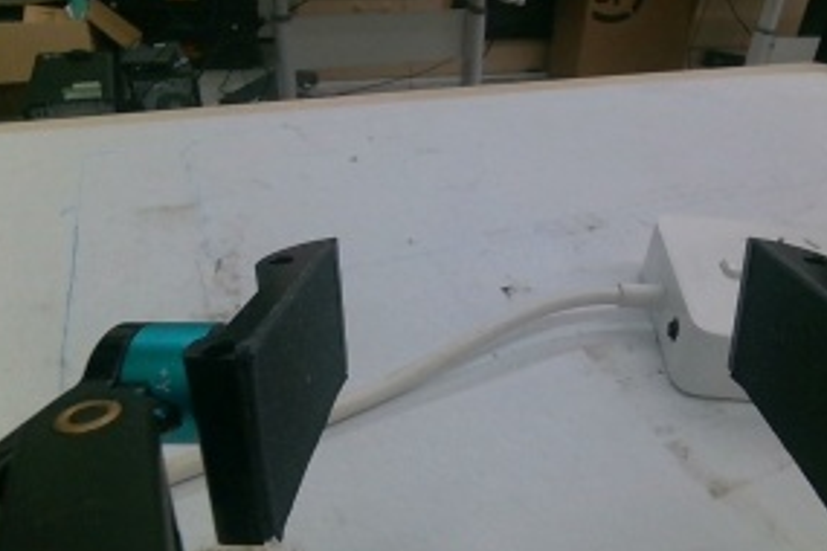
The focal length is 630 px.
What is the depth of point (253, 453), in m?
0.073
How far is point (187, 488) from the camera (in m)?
0.182
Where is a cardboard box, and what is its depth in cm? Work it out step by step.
Location: (628, 4)
Edges: (558, 2), (697, 2)
Size in pixels = 697 − 558 = 139 px
Real size ≈ 57.9 cm
Distance = focal length × real size ÷ size in pixels = 630 × 57.9 ÷ 139 = 262.4 cm
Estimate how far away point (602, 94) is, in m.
0.528
